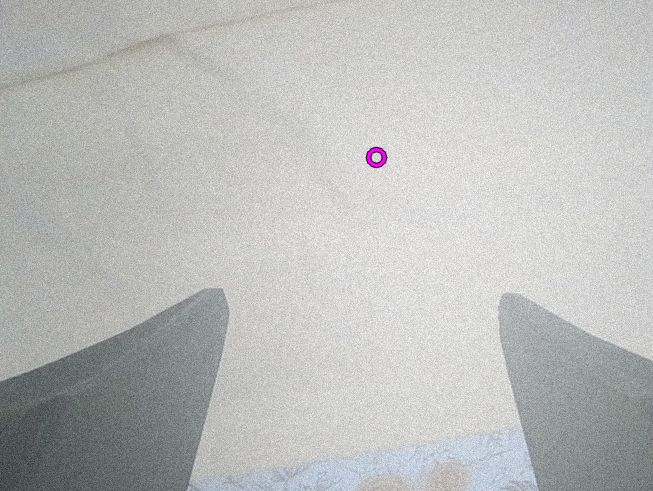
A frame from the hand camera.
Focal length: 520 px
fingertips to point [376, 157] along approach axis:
0.119 m.
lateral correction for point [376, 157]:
0.006 m right.
